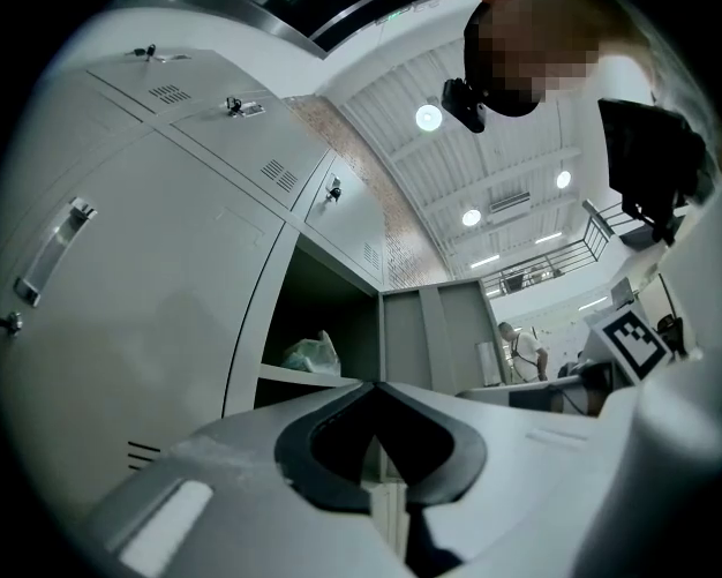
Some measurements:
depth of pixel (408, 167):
3.34 meters
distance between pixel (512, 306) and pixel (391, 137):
4.53 meters
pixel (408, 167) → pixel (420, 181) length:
0.44 meters
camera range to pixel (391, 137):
2.93 meters
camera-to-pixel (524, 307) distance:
3.02 meters
